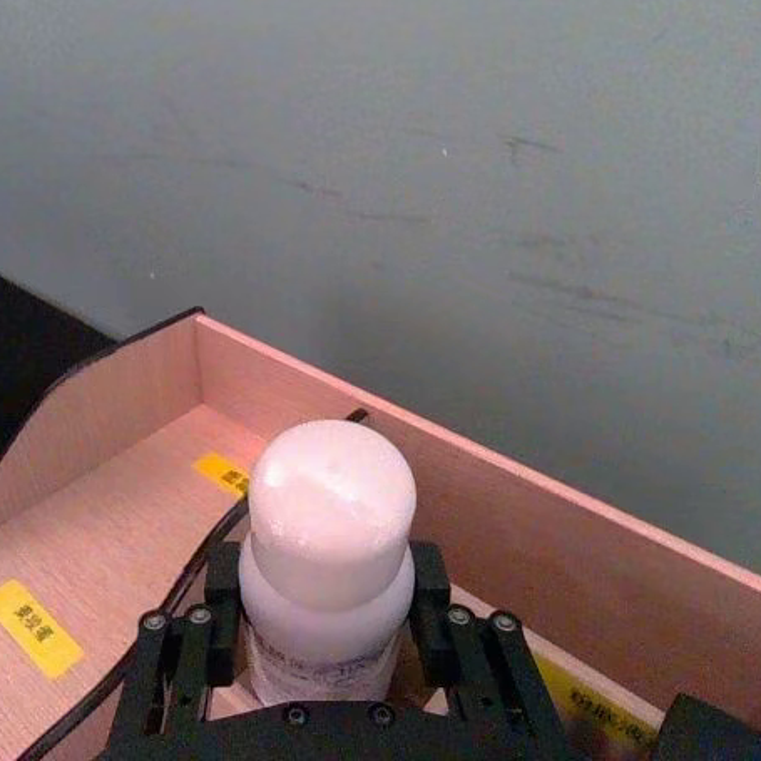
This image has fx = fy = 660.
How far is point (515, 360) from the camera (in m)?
0.327
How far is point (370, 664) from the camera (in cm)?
14.6
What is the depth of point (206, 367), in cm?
33.9
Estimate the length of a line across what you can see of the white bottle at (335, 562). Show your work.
True size ≈ 3.8 cm
Edge pixels: (240, 560), (412, 564)
Apparent size = √((412 − 240)² + (564 − 560)²) = 172 px
